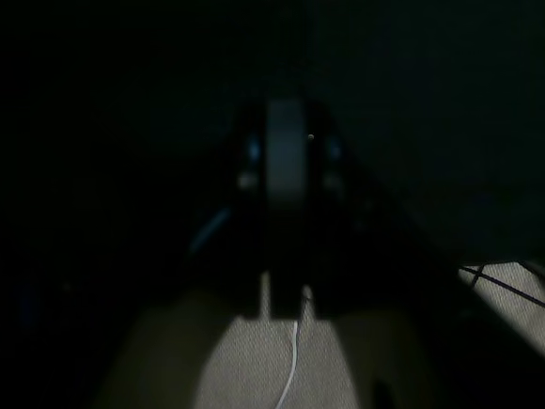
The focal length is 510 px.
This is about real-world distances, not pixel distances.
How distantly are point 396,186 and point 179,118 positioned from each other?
0.263 feet

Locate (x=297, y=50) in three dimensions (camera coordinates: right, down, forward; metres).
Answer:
(0.008, -0.052, 0.169)

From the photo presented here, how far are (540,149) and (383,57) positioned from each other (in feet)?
0.224

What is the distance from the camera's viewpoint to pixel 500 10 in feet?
0.560

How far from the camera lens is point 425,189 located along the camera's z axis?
18.4 centimetres

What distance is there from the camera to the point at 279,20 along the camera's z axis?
0.545 ft

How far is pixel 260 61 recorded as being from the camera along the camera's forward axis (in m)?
0.169

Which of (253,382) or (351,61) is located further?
(253,382)

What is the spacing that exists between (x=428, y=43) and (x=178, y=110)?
8.9 cm

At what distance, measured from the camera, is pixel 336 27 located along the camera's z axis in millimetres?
168

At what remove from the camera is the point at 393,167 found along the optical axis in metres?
0.181

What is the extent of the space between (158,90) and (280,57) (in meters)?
0.042

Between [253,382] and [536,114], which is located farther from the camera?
[253,382]

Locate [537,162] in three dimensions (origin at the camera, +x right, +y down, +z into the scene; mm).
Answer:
(98, -16, 185)

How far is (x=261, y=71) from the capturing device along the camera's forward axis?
169 millimetres

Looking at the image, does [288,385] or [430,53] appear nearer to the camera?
[430,53]

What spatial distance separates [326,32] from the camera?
6.62 inches

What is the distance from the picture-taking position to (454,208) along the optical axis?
0.187 meters

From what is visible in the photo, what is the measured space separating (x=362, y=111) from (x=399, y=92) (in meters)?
0.015

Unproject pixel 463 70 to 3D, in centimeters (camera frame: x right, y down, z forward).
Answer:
(6.7, -4.7, 17.5)

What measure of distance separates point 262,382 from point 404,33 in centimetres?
94.0
